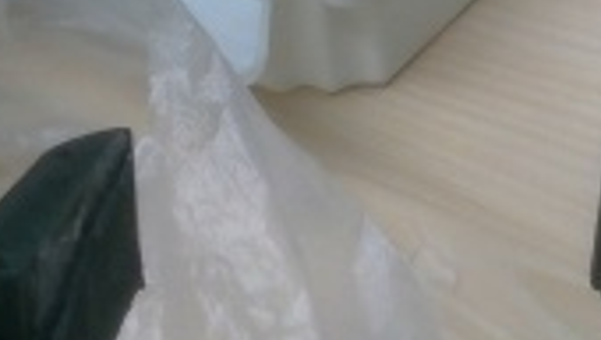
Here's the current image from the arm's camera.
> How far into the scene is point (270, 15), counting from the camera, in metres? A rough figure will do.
~0.28 m
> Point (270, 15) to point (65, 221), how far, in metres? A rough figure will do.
~0.21 m
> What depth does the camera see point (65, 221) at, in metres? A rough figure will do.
~0.08 m
